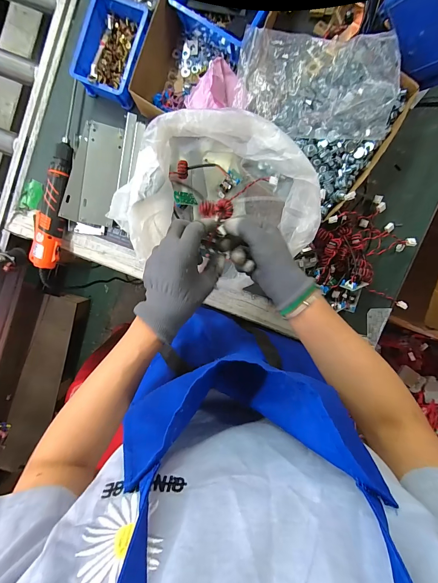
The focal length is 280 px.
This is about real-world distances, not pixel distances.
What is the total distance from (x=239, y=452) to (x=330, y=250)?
0.361 metres

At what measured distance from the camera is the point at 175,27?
0.486 metres

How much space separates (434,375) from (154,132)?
3.771ft

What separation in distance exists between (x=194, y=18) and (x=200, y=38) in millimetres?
28

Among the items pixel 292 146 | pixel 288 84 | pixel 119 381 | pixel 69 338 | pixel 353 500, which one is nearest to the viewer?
pixel 353 500

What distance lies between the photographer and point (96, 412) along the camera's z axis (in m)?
0.303

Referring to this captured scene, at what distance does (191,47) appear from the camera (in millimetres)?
504

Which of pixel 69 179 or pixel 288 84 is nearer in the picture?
pixel 288 84

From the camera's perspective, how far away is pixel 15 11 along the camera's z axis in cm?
75.0

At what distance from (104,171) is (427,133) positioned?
612 millimetres

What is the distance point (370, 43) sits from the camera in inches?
15.73

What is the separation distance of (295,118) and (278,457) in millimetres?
481

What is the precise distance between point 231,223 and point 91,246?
327 mm

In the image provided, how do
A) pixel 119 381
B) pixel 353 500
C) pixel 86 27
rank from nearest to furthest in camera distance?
pixel 353 500, pixel 119 381, pixel 86 27

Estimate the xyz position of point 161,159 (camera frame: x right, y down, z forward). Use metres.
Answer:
(-0.079, -0.183, 0.383)

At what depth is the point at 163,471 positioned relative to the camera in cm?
20.2

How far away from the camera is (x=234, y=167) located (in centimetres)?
48.5

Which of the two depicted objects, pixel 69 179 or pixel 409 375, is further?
pixel 409 375

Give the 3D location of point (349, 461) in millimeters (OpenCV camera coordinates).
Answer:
(82, 106, 173)

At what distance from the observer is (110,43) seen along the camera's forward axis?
492mm

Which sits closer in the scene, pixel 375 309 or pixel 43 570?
pixel 43 570

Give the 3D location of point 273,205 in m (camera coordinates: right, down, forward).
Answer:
(0.095, -0.150, 0.482)

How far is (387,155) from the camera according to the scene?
1.670 ft
